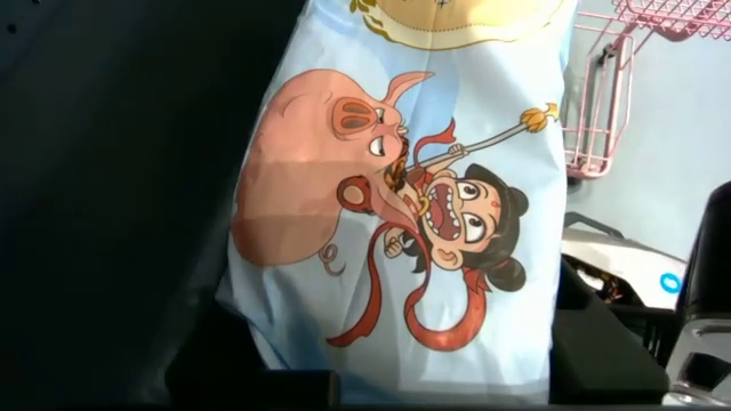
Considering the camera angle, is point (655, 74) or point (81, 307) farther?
point (655, 74)

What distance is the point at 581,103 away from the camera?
938 millimetres

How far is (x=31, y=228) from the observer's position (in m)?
0.211

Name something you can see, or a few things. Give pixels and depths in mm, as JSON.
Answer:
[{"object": "pink cart", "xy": [600, 93], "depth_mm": 928}]

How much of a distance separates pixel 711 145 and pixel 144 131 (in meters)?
1.276

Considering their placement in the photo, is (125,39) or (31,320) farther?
(125,39)

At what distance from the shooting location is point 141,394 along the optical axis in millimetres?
196

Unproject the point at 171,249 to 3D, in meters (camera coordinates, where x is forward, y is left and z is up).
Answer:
(0.216, 0.111, -0.022)

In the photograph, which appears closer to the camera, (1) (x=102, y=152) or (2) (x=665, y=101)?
(1) (x=102, y=152)

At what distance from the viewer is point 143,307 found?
20.6cm

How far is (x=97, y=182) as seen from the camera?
22.1 centimetres

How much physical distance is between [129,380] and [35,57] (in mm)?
210

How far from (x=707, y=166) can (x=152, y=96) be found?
124.1 centimetres

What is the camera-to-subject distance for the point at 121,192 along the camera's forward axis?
22.1 centimetres

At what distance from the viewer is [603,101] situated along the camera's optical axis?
92.2 centimetres

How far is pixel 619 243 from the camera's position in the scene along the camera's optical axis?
2.084 ft

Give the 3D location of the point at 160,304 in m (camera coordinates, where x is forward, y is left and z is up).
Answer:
(0.208, 0.114, -0.052)

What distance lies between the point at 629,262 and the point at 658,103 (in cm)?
58.4
